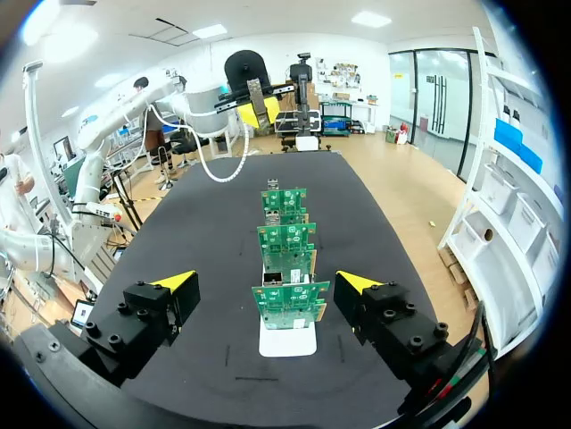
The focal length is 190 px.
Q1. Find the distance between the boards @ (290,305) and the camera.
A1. 162 mm, roughly.

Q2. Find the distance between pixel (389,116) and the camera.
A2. 3552 mm, roughly.

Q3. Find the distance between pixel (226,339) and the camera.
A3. 226 mm, roughly.

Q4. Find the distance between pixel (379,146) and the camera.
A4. 2956 mm, roughly.

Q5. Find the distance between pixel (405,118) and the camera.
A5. 3136 mm, roughly.

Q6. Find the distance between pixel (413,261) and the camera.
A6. 1047 mm, roughly.

